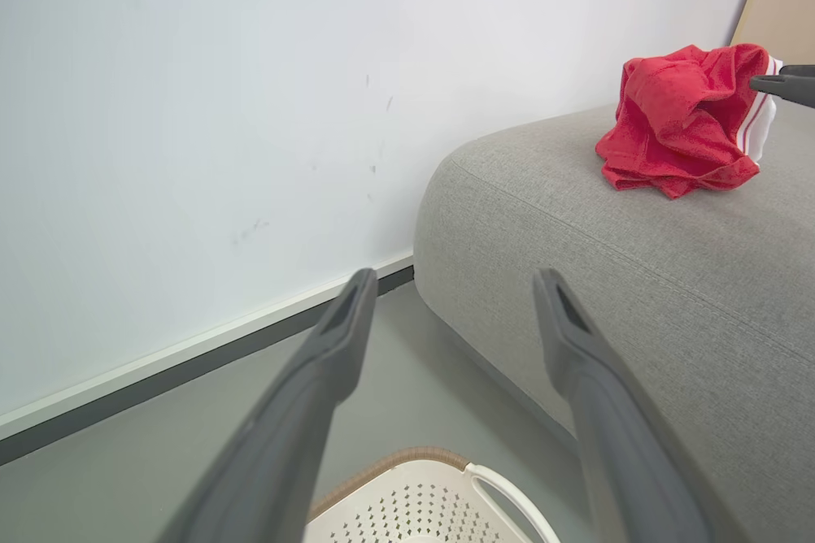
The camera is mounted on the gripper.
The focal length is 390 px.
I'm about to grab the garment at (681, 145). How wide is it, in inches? I'd say 6.1 in.
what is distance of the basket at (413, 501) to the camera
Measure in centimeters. The camera is 38.3 cm from the basket at (413, 501).
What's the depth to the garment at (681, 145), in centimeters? The depth is 36.6 cm.
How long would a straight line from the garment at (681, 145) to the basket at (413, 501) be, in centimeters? Roughly 43.1 cm in a straight line.
